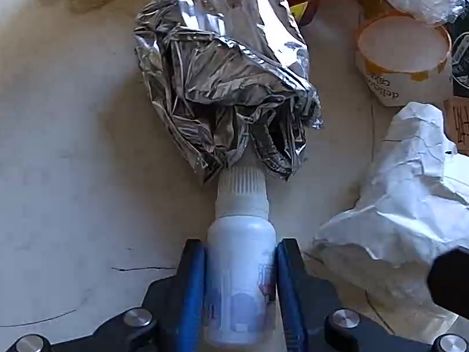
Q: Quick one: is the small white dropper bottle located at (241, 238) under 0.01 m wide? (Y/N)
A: N
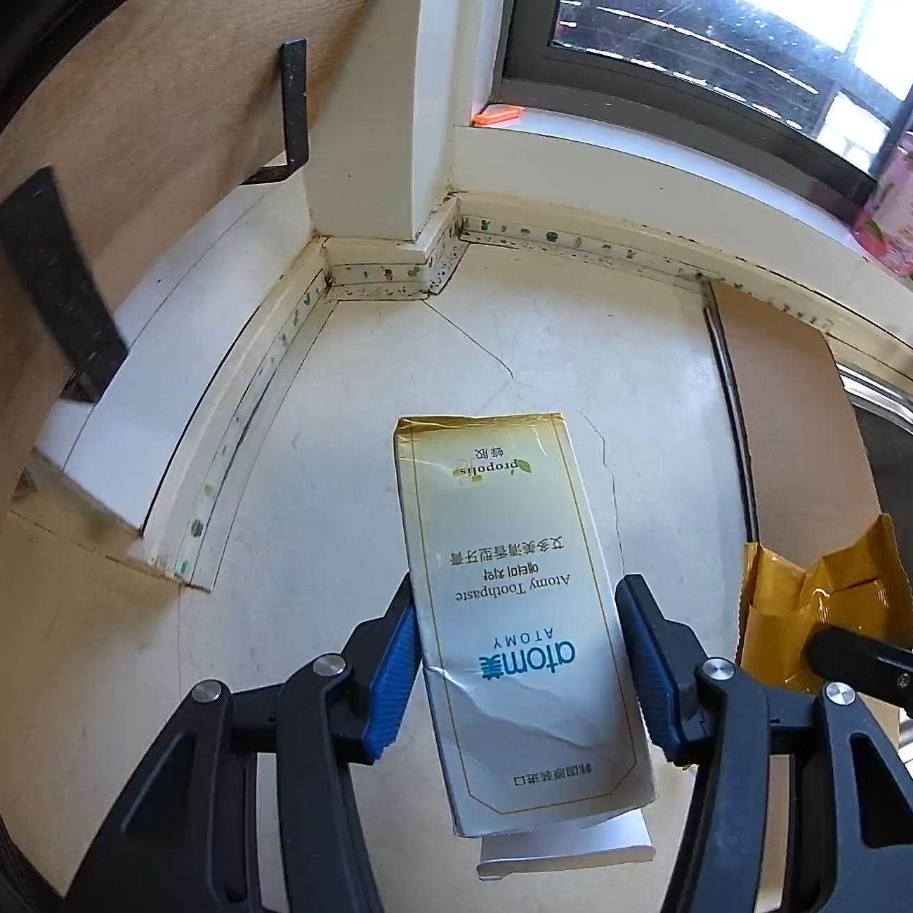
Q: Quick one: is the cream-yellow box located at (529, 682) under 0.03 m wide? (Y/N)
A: N
